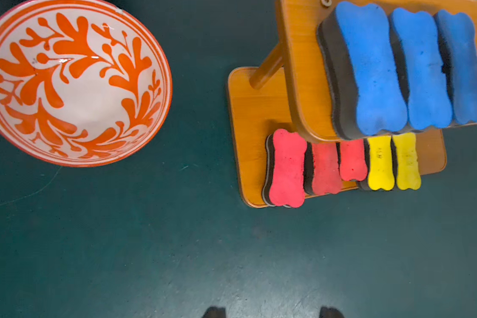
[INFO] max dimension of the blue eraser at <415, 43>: 6.6 centimetres.
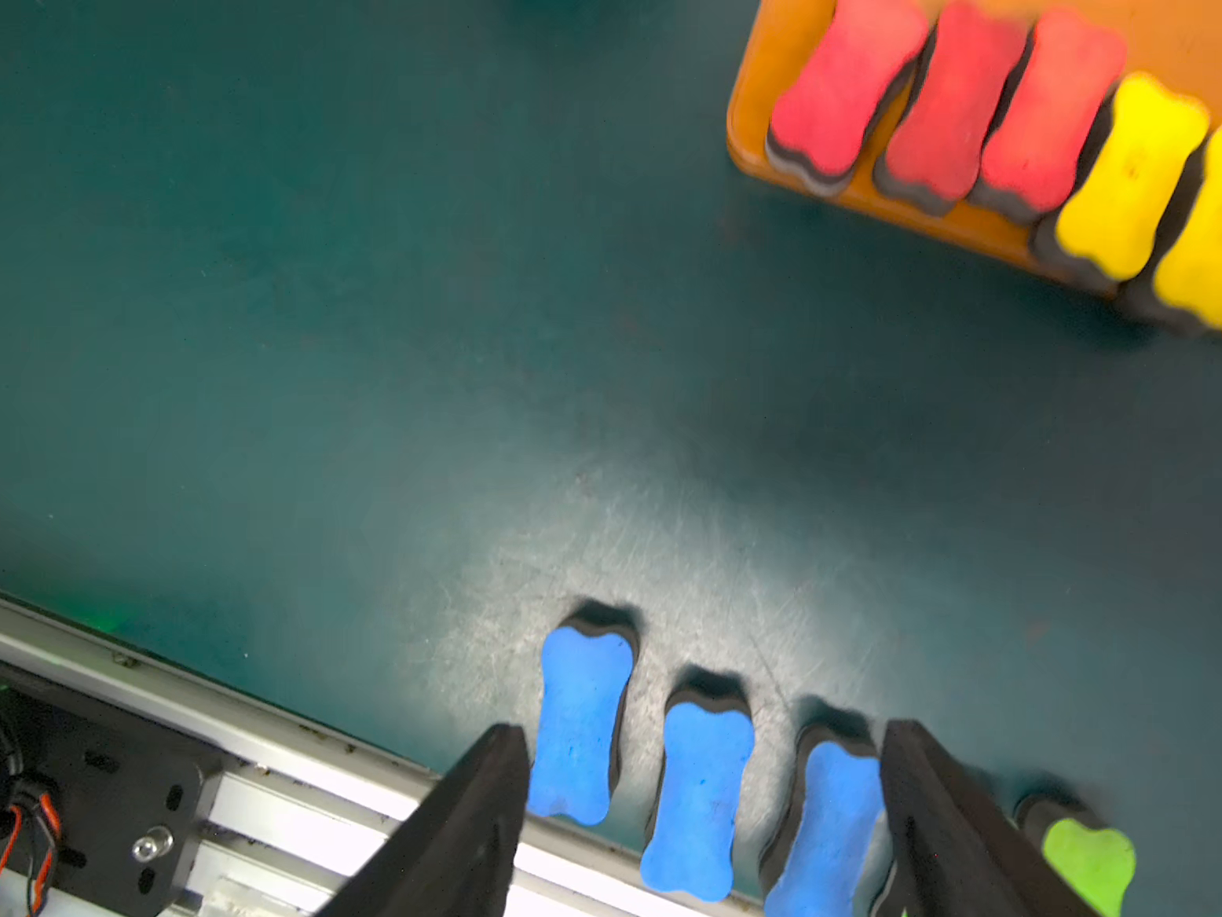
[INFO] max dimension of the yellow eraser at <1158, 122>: 7.2 centimetres.
